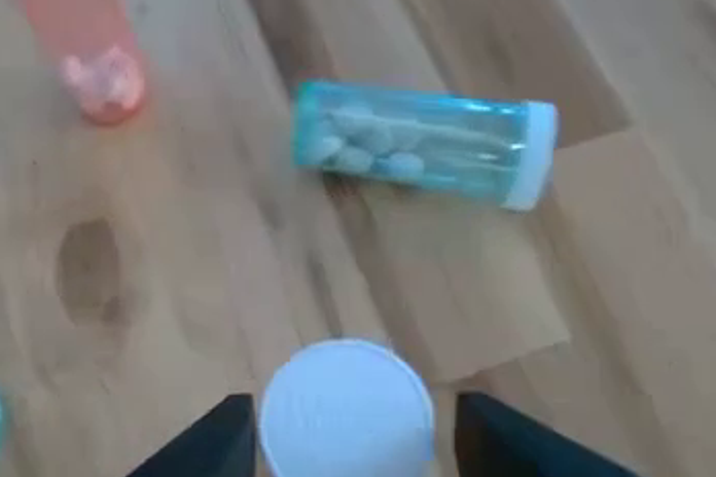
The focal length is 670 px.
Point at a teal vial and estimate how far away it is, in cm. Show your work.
Pixel: (424, 134)
Opposite edges: (293, 133), (551, 158)
Apparent size = sqrt((551 - 293)^2 + (158 - 133)^2) = 259 px
Actual size: about 6.4 cm
Depth = focal length * actual size / apparent size = 670 * 6.4 / 259 = 16.6 cm
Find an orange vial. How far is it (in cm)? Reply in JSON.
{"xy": [77, 27], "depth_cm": 15.6}
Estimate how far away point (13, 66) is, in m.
0.195
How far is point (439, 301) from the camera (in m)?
0.169
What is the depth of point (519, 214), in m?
0.177
